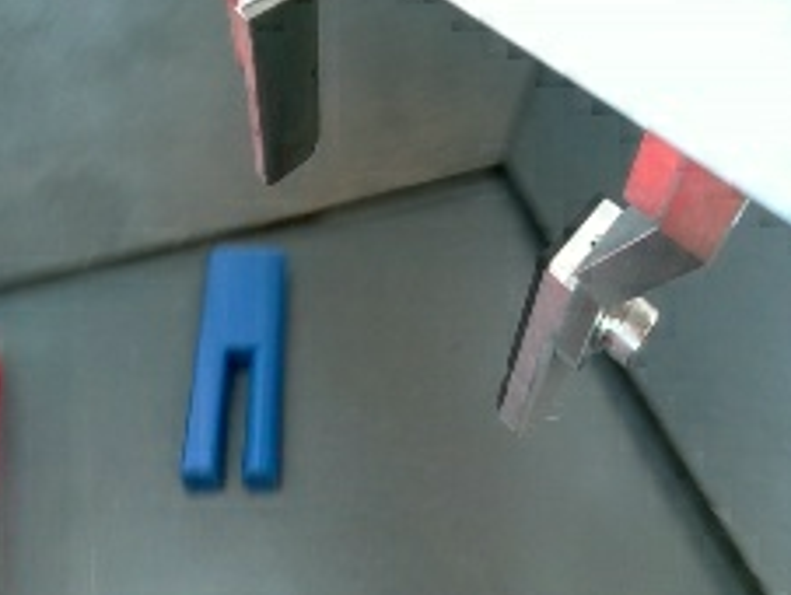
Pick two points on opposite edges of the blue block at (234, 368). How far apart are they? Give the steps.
Physical size ≈ 3.8 cm
Edges: (197, 366), (281, 372)
Size in the image = √((281 − 197)² + (372 − 366)²) = 84 px
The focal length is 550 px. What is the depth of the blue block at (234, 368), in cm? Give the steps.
Distance = focal length × physical size ÷ size in the image = 550 × 3.8 ÷ 84 = 24.9 cm
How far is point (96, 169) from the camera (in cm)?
28.2
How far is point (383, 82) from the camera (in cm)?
31.1
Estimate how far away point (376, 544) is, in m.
0.227
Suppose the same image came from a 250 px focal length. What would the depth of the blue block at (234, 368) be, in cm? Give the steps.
Distance = focal length × physical size ÷ size in the image = 250 × 3.8 ÷ 84 = 11.3 cm
